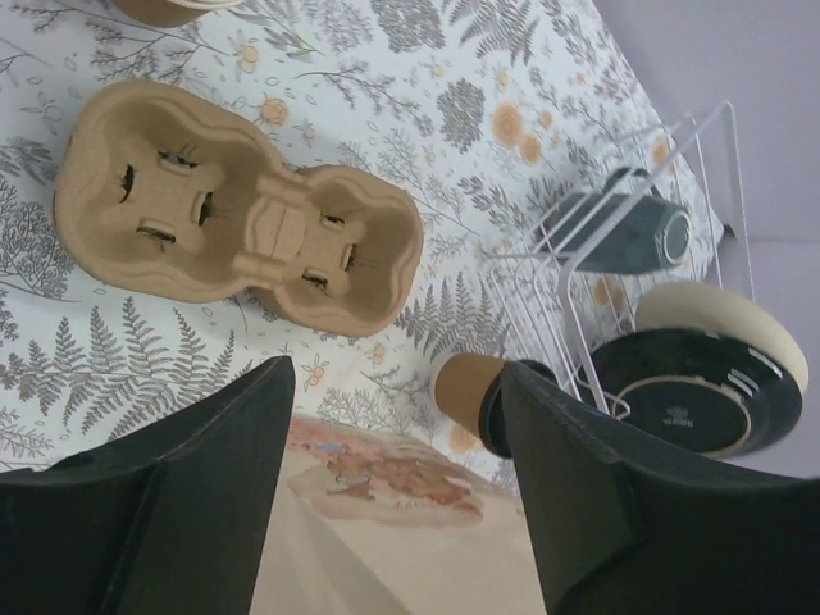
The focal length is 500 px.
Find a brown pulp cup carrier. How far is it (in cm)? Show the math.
Pixel: (181, 205)
Endpoints: (65, 160), (412, 275)
Span in the image = sqrt((412 - 65)^2 + (275 - 160)^2) = 366 px
Real span ≈ 21.0 cm
Distance from the camera = focal length * real span / span in the image = 500 * 21.0 / 366 = 28.7 cm
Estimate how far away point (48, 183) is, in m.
0.286
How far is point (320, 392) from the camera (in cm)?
41.8
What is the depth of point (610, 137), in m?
0.587
